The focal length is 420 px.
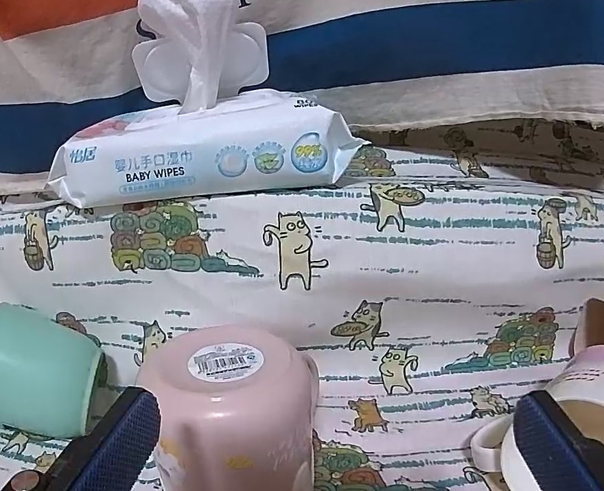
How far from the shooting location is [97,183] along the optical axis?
10.14 inches

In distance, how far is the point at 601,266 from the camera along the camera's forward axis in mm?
289

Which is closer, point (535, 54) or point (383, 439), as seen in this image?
point (383, 439)

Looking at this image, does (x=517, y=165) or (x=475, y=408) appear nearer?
(x=475, y=408)

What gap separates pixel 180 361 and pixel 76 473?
0.112 m

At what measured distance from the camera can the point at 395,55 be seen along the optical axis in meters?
0.320

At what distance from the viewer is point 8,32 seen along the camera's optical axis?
0.838 ft

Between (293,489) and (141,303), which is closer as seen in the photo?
(293,489)

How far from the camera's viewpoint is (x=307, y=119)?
266 mm

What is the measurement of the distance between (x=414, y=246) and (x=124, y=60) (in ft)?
0.922

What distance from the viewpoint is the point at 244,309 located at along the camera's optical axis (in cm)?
28.7

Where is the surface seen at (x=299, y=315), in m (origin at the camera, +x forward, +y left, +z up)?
(0.287, 0.002, -0.048)

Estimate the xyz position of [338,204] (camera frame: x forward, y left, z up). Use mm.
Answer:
(282, -24, 28)

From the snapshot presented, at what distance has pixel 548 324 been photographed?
313mm

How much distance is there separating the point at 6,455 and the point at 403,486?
0.269 meters

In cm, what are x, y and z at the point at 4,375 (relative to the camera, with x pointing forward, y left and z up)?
(22.3, 20.3, -8.3)

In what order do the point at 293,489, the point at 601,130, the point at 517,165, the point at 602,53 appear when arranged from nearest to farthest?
the point at 293,489
the point at 602,53
the point at 517,165
the point at 601,130

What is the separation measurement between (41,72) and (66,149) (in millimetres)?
112

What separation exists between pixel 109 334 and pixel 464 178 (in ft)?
1.073

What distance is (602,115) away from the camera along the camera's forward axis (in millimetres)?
251

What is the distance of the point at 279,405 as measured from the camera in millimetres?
162

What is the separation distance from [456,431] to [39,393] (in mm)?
285

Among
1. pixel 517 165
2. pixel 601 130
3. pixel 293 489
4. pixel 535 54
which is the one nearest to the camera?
pixel 293 489
